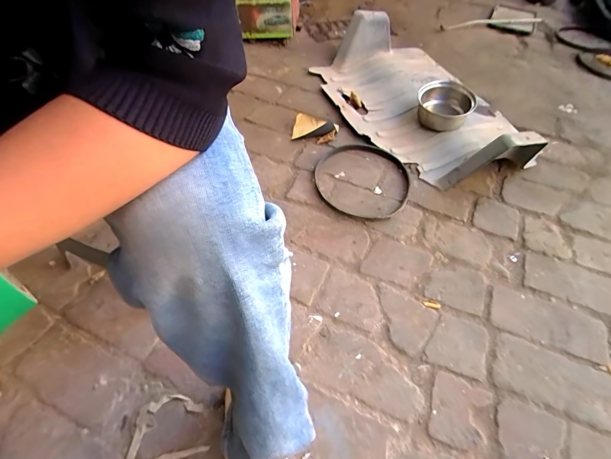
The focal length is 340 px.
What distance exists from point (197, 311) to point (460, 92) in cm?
104.1

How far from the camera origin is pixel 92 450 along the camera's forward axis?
560mm

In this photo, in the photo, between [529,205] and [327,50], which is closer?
[529,205]

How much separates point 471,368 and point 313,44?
4.260ft

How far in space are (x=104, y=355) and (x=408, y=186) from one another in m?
0.789

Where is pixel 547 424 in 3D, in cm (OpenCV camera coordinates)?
(41.5, 33.3, 59.0)

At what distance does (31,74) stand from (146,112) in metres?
0.139

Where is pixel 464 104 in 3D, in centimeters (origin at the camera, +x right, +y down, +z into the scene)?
(48.1, -37.8, 104.2)

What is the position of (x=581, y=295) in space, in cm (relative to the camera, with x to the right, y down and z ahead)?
(58.2, 13.9, 72.6)

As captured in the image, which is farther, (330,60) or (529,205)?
(330,60)

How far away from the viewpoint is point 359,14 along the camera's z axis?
3.976ft

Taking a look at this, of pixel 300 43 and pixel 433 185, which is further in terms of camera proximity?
pixel 300 43

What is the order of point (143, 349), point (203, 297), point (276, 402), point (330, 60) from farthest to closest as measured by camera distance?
point (330, 60) > point (143, 349) > point (276, 402) > point (203, 297)

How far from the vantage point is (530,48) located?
149.6cm

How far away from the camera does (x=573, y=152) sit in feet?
3.149

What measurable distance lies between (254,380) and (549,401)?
0.588 m

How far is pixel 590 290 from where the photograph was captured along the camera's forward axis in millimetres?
732

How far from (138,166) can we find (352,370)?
0.571m

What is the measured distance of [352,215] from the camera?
0.849 meters

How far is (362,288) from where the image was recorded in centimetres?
75.0

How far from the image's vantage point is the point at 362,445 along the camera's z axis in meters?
0.574

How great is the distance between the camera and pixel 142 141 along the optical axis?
0.633 feet

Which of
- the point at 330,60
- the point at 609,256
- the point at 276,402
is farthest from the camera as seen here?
the point at 330,60
